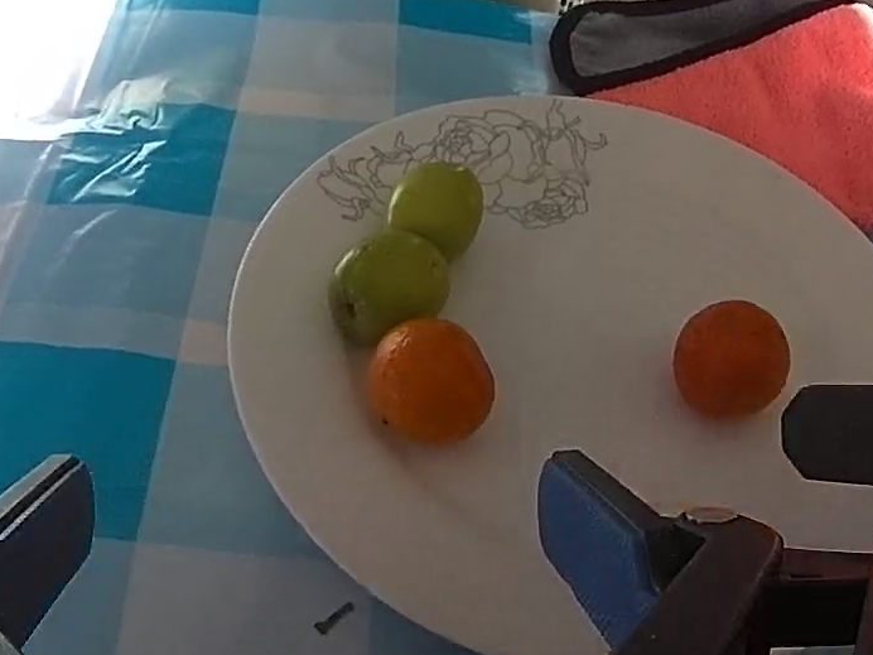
how wide the small orange at <432, 388> is? Roughly is fine.
=> It's about 3cm across.
